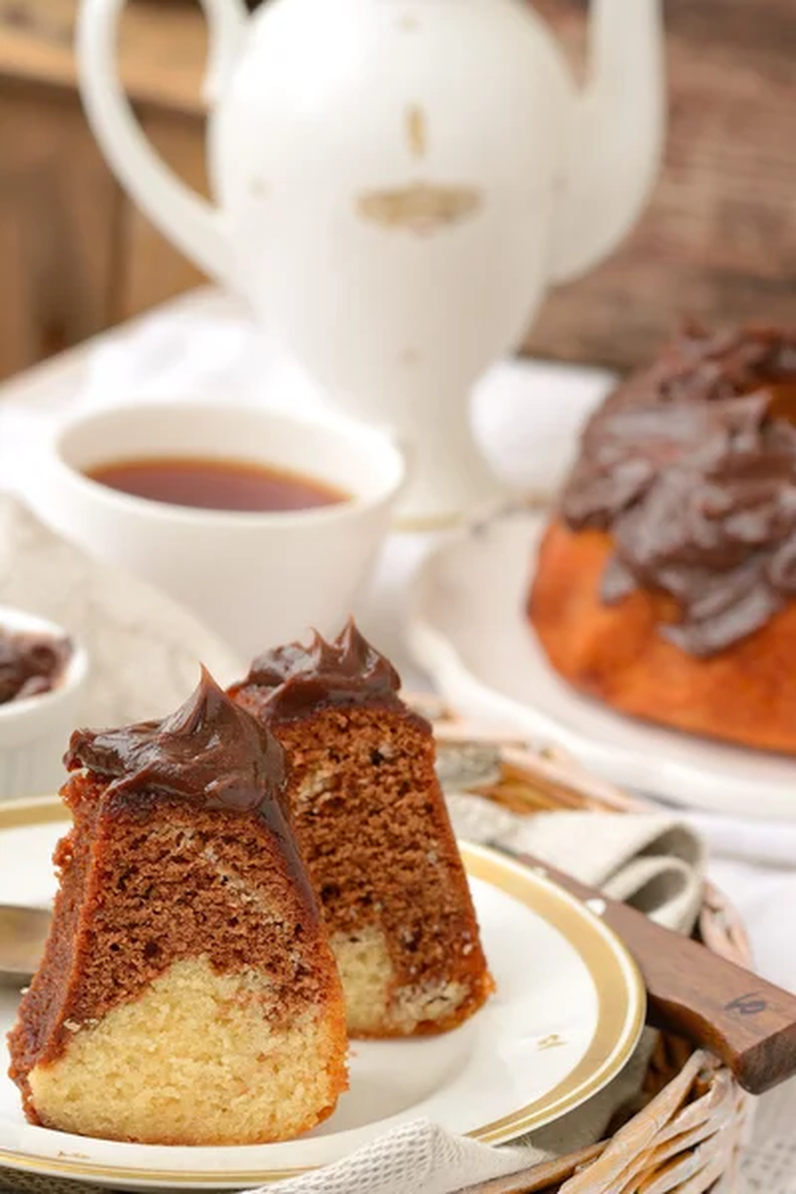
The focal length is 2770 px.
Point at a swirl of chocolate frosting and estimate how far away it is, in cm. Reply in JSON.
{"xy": [190, 755], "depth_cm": 55.3}
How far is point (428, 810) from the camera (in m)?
0.608
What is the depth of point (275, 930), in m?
0.562
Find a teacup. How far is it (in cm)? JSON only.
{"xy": [229, 544], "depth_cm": 79.9}
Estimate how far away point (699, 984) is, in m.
0.601
